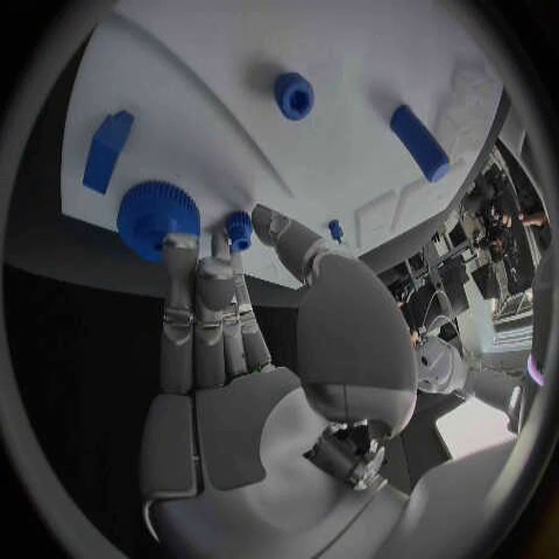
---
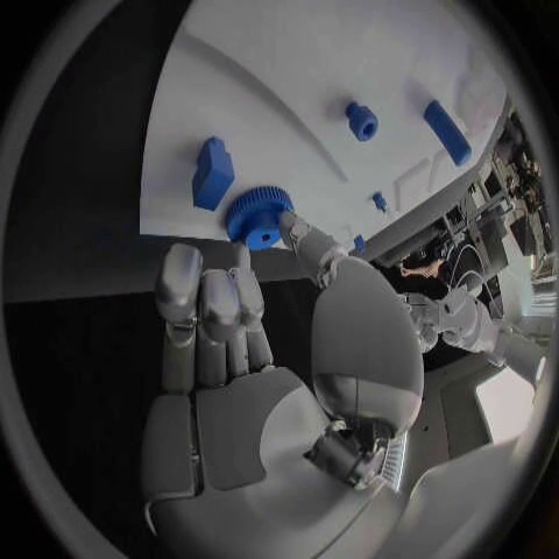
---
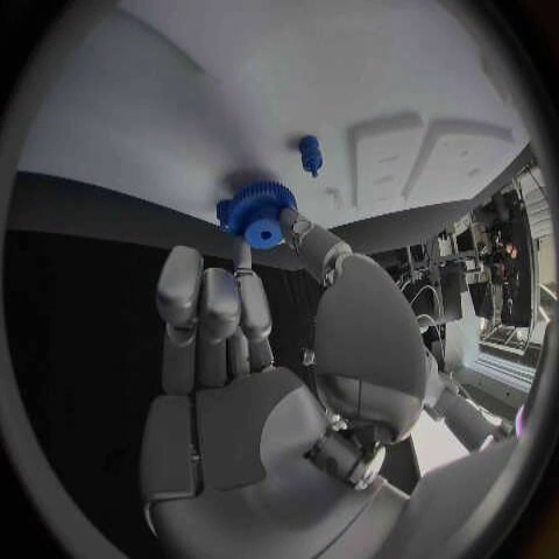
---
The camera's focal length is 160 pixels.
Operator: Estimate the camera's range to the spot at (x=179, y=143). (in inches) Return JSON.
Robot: {"estimate_in": 2.8}
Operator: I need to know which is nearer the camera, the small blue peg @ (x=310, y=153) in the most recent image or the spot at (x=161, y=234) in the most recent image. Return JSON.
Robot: {"estimate": "small blue peg @ (x=310, y=153) in the most recent image"}
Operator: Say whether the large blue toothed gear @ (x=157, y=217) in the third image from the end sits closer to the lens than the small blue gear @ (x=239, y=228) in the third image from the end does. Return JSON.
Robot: {"estimate": true}
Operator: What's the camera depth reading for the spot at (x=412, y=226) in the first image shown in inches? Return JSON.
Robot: {"estimate_in": 9.4}
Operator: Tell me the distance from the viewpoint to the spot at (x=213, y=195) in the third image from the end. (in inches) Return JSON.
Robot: {"estimate_in": 3.9}
